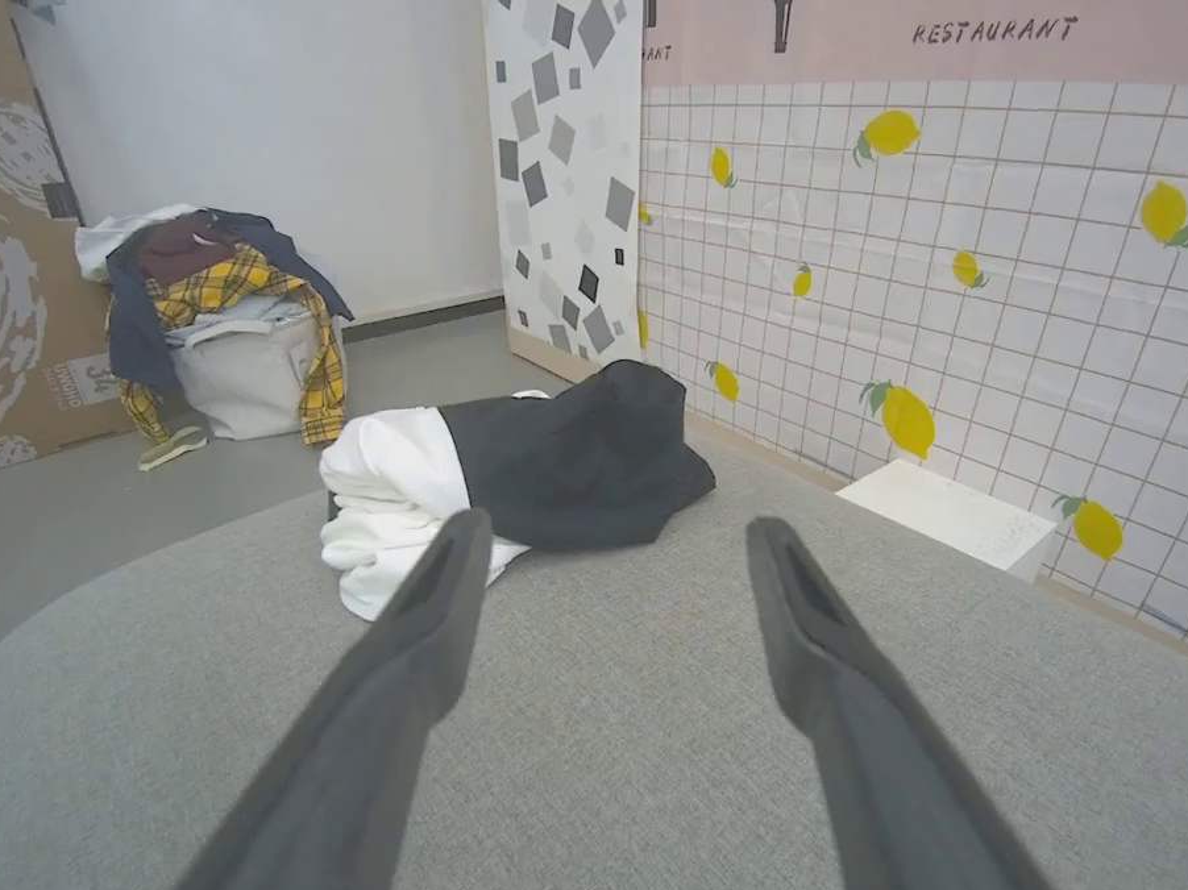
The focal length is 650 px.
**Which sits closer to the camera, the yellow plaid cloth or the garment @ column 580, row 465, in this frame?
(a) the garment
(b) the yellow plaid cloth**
a

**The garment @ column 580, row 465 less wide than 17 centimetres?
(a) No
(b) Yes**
b

